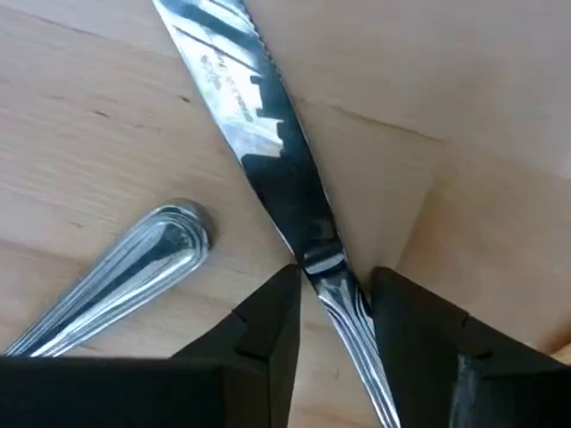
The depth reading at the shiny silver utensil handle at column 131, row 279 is 11.2cm.
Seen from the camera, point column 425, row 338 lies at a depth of 6.9cm.
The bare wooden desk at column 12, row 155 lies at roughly 10.7cm from the camera.
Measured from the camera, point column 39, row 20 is 9.5cm away.
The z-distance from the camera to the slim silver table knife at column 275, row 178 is 10.0cm.
